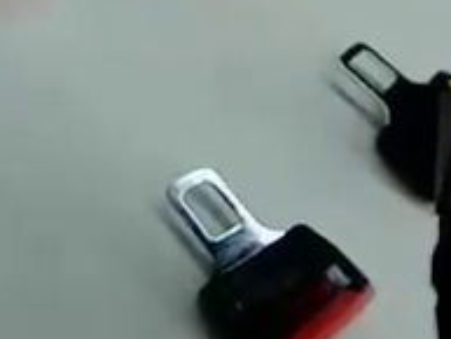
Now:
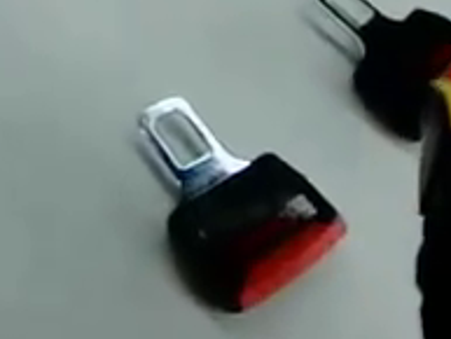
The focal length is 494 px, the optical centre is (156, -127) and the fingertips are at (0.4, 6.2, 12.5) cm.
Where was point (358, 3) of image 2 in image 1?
[382, 66]
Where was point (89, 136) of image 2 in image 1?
[116, 206]
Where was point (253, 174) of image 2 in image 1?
[286, 244]
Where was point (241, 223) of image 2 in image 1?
[276, 293]
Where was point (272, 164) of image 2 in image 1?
[305, 235]
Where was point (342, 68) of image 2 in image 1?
[366, 134]
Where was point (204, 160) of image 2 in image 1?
[235, 231]
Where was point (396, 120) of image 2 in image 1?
[419, 183]
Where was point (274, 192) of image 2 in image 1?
[308, 263]
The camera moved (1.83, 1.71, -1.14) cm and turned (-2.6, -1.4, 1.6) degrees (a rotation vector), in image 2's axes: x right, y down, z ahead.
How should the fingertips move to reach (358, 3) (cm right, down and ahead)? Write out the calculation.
Match in image 1: (382, 66)
Lens distortion: too large to triangulate
Depth ≈ 21.9 cm
Right of the camera ≈ 9.7 cm
Down from the camera ≈ 6.3 cm
From the fingertips = (right, down, depth) − fingertips = (9.7, 6.3, 21.9) − (0.4, 6.2, 12.5) = (9.3, 0.1, 9.4) cm
Between the fingers? no
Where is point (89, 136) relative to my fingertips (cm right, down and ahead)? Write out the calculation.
Match in image 1: (116, 206)
Lens distortion: significant, but it mostly cancels in the depth
Corrected for the turn = (116, 206) rotated by (2.6, 1.4, -1.6) degrees = (138, 175)
Disparity in x = 138 − 89 = 49 px
Pixels from centre = 138 − 156 = -18 px
Depth = (focal length × move right − pixels from centre × move ahead) ÷ disparity = (494 × 1.83 − (-18) × (-1.14)) ÷ 49 = (904.02 − 20.52) ÷ 49 = 883.5 ÷ 49 = 18.0 cm
Right of the camera ≈ -2.7 cm
Down from the camera ≈ 10.7 cm
From the fingertips = (right, down, depth) − fingertips = (-2.7, 10.7, 18.0) − (0.4, 6.2, 12.5) = (-3.1, 4.5, 5.5) cm
Between the fingers? no
